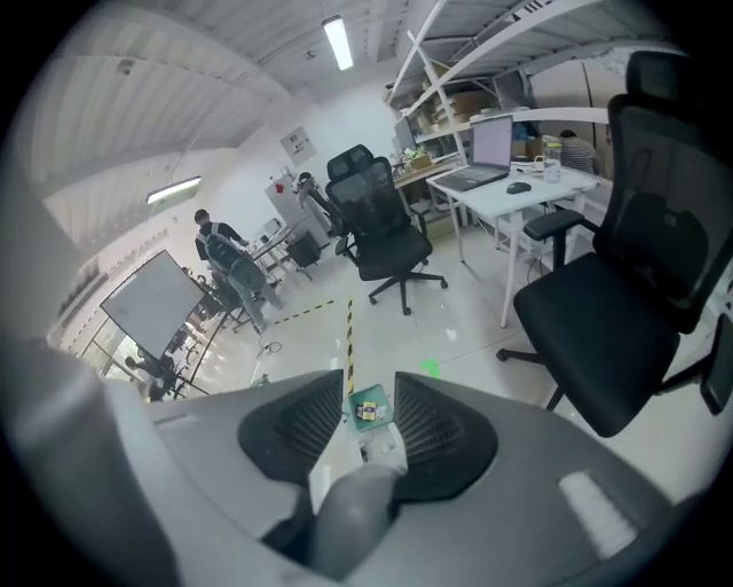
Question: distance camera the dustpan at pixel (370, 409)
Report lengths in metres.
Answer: 0.89 metres.

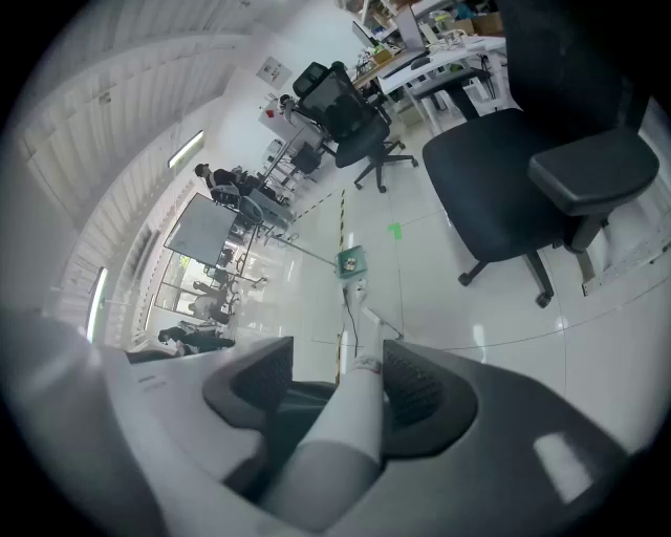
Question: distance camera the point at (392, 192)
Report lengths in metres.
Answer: 1.28 metres.

